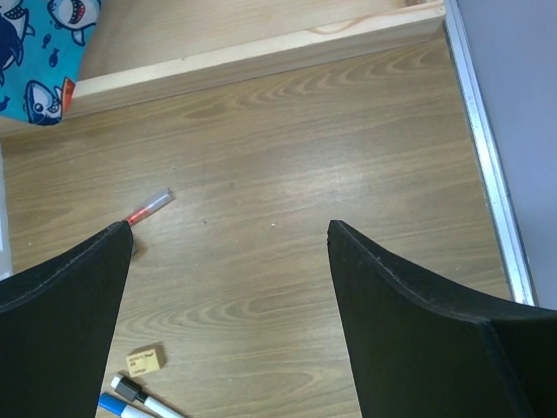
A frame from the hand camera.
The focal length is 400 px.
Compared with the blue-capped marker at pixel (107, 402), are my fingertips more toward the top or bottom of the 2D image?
top
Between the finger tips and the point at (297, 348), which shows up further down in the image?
the point at (297, 348)
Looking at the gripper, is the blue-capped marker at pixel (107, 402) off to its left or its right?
left
